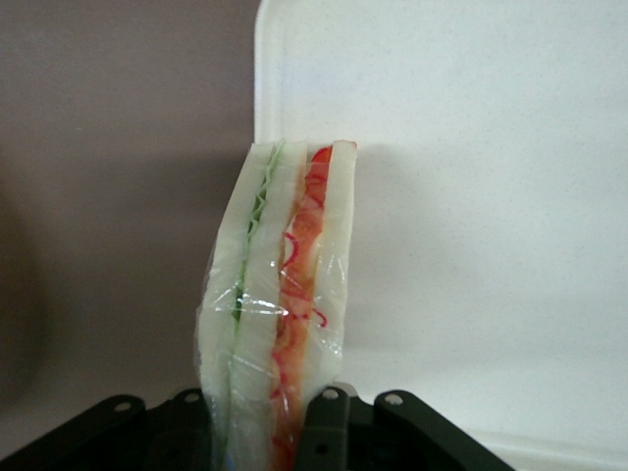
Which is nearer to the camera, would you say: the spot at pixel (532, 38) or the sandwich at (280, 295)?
The sandwich at (280, 295), I think.
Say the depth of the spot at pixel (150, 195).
0.22 m, roughly.
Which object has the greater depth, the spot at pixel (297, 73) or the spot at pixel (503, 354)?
The spot at pixel (503, 354) lies farther out.
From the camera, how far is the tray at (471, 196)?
Depth: 0.19 m.
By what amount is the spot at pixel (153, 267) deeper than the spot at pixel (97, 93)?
The spot at pixel (153, 267) is 0.03 m farther back.
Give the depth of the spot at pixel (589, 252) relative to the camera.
Close to 0.19 m.
